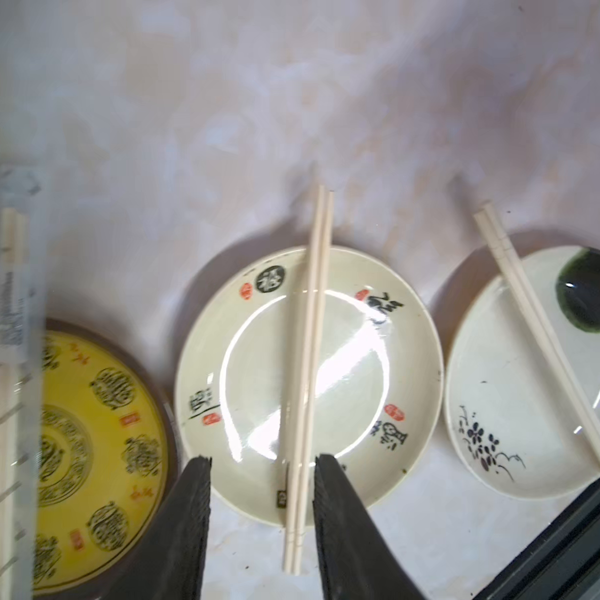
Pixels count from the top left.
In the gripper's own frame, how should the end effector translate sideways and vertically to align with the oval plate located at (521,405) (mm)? right by 174, down by 77
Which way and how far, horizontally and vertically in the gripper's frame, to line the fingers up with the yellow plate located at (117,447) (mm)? left by 79, down by 71
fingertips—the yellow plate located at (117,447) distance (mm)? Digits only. 126
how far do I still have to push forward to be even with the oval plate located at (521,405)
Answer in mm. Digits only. 102
